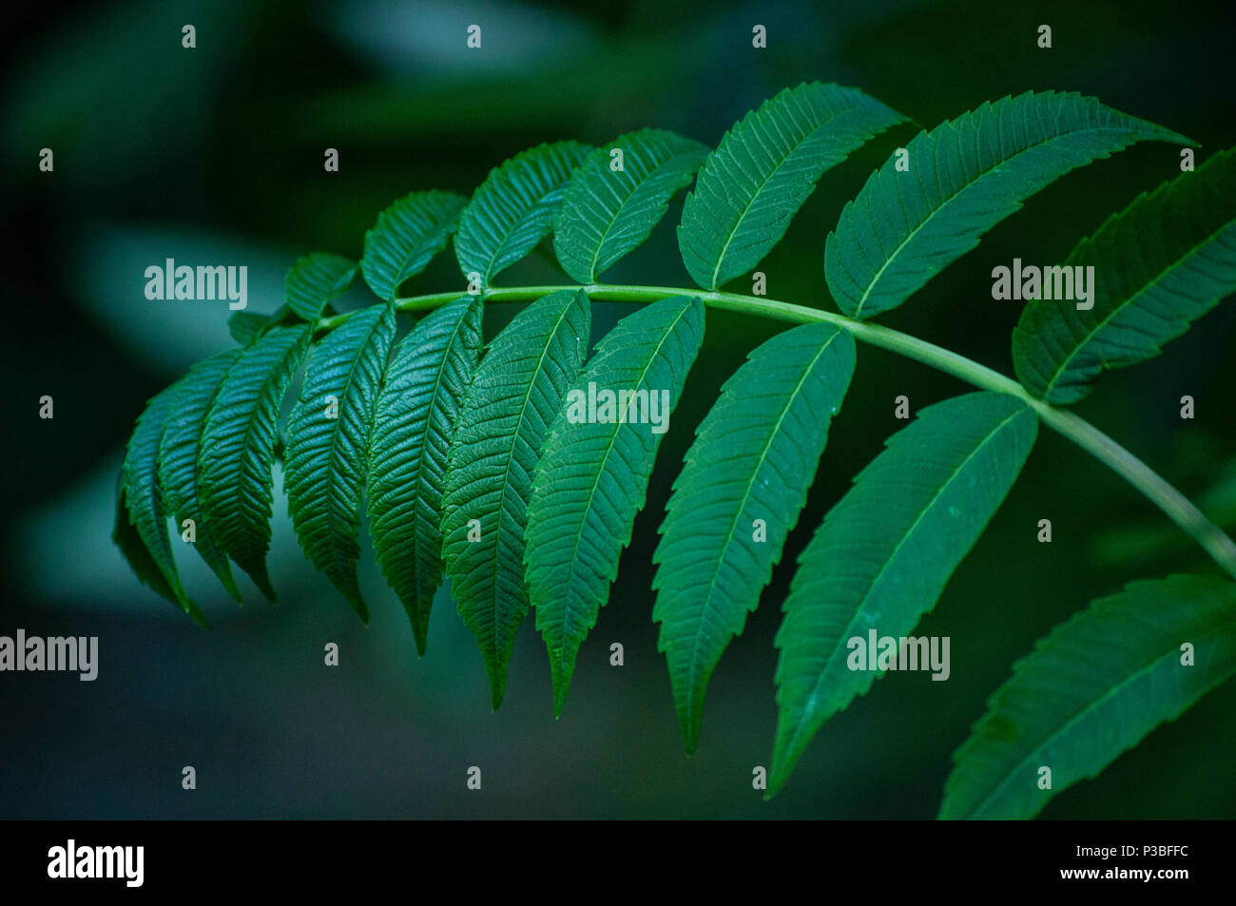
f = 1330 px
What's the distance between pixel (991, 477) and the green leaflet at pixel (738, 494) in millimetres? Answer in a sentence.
The vector from pixel (991, 477) to the green leaflet at pixel (738, 494) has a length of 50mm.
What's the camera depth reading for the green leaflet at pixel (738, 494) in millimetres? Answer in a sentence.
From the look of it, the green leaflet at pixel (738, 494) is 271mm from the camera.
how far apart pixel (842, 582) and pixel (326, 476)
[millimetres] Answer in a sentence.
The 3D distance between pixel (842, 582) and pixel (326, 476) comes to 126mm.
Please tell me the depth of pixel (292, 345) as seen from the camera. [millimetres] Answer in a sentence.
Measured from the camera, pixel (292, 345) is 332mm away.
